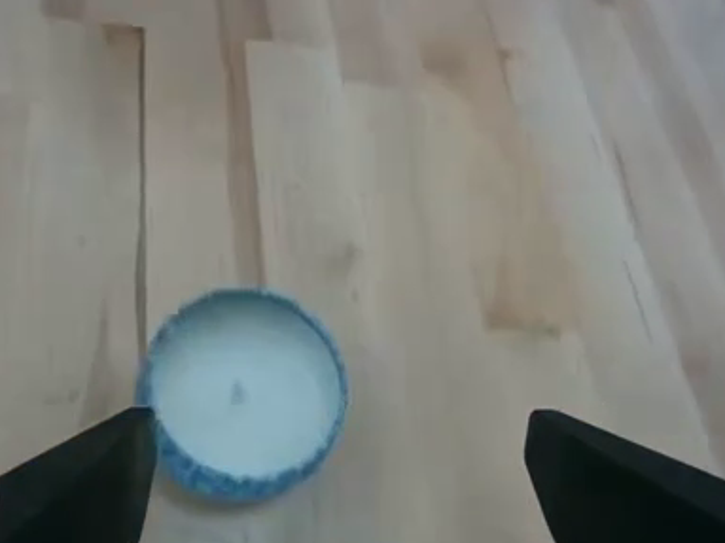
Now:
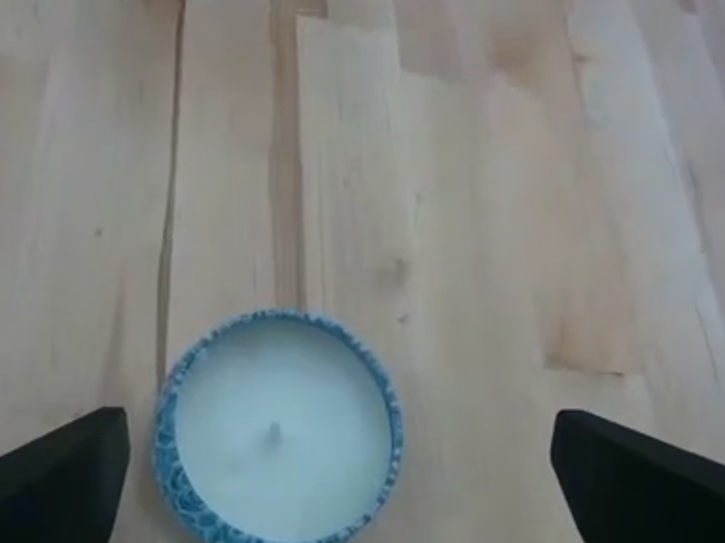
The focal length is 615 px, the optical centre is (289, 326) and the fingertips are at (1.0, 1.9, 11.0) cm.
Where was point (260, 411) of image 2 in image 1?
[225, 372]
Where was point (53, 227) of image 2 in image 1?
[43, 241]
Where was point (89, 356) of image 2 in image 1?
[81, 348]
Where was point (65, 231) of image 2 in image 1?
[52, 243]
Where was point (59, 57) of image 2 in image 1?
[38, 96]
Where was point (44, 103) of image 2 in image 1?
[28, 136]
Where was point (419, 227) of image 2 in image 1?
[364, 217]
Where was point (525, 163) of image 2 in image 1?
[458, 154]
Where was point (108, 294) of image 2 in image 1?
[94, 295]
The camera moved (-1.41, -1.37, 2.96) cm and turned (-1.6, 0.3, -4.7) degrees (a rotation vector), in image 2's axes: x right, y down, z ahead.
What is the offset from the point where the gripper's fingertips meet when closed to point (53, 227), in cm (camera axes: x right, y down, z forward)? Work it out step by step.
Same point in image 1: (43, 241)
Lens distortion: small
Corrected for the turn = (43, 241) rotated by (1.6, -0.3, 4.7) degrees = (47, 203)
Shift in y = 203 - 227 = -24 px
Pixels from centre = 203 - 326 = -123 px
Depth = (focal length * move down - pixels from centre * move ahead) / shift = (615 * (-1.37) - (-123) * 2.96) / (-24) = (-842.55 - (-364.08)) / (-24) = -478.47 / (-24) = 19.9 cm
Right of the camera = (x - centre x) * depth / focal length = (53 - 289) * 19.9 / 615 = -7.6 cm
Down from the camera = (y - centre y) * depth / focal length = (227 - 326) * 19.9 / 615 = -3.2 cm
From the fingertips = (right, down, depth) - fingertips = (-7.6, -3.2, 19.9) - (1.0, 1.9, 11.0) = (-8.6, -5.1, 8.9) cm
Between the fingers? no
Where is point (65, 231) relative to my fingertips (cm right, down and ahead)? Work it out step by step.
Same point in image 1: (52, 243)
Lens distortion: small
Corrected for the turn = (52, 243) rotated by (1.6, -0.3, 4.7) degrees = (56, 206)
Shift in y = 206 - 231 = -25 px
Pixels from centre = 206 - 326 = -120 px
Depth = (focal length * move down - pixels from centre * move ahead) / shift = (615 * (-1.37) - (-120) * 2.96) / (-25) = (-842.55 - (-355.2)) / (-25) = -487.35 / (-25) = 19.5 cm
Right of the camera = (x - centre x) * depth / focal length = (65 - 289) * 19.5 / 615 = -7.1 cm
Down from the camera = (y - centre y) * depth / focal length = (231 - 326) * 19.5 / 615 = -3.0 cm
From the fingertips = (right, down, depth) - fingertips = (-7.1, -3.0, 19.5) - (1.0, 1.9, 11.0) = (-8.1, -4.9, 8.5) cm
Between the fingers? no
